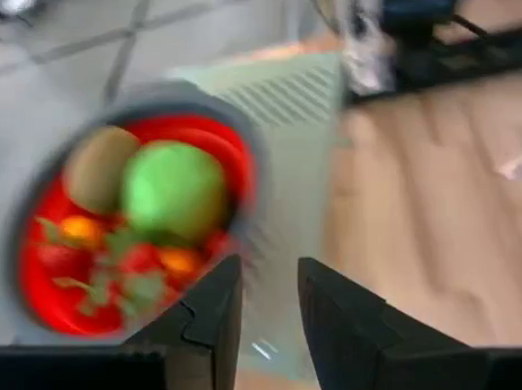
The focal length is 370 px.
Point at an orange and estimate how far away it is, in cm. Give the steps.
Pixel: (83, 231)
Edges: (78, 244), (86, 218)
Span in the image = √((86 − 78)² + (244 − 218)²) = 27 px
Physical span ≈ 2.1 cm
Distance from the camera = focal length × physical span ÷ span in the image = 370 × 2.1 ÷ 27 = 28.8 cm
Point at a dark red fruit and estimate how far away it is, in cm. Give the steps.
Pixel: (68, 261)
Edges: (63, 276), (67, 247)
Span in the image = √((67 − 63)² + (276 − 247)²) = 29 px
Physical span ≈ 2.0 cm
Distance from the camera = focal length × physical span ÷ span in the image = 370 × 2.0 ÷ 29 = 25.5 cm
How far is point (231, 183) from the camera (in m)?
0.279
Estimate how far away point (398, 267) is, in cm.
37.4
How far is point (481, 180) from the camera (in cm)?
39.5
